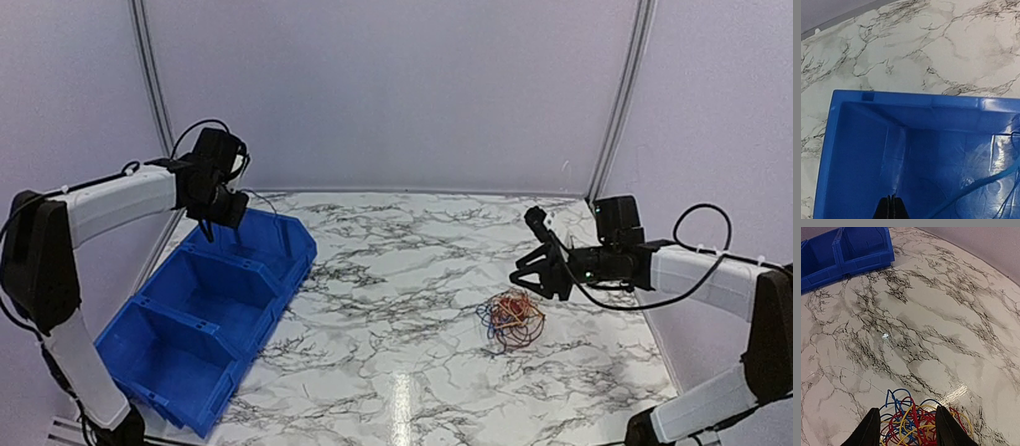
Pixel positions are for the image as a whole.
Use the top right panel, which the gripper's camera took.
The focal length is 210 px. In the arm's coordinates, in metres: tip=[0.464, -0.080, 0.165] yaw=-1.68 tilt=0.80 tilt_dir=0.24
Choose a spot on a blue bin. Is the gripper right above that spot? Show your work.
Blue bin: at (934, 102)
Going straight down, the gripper lands at: (935, 179)
Gap right in the picture ≈ 0.018 m
Gap up in the picture ≈ 0.065 m
Picture right, in the arm's axes = (cos(yaw), sin(yaw)) = (cos(-1.68), sin(-1.68)) = (-0.109, -0.994)
Picture up, in the arm's axes = (-sin(yaw), cos(yaw)) = (0.994, -0.109)
Move = gap right × picture right + gap up × picture up = 0.018 × (-0.109, -0.994) + 0.065 × (0.994, -0.109) = (0.063, -0.025) m
Goal = tip + move = (0.464, -0.080) + (0.063, -0.025) = (0.527, -0.105) m
Distance to move = √(0.063² + (-0.025)²) = 0.068 m
Lined up (within 0.02 m)? 0.068 ≥ 0.02, so no
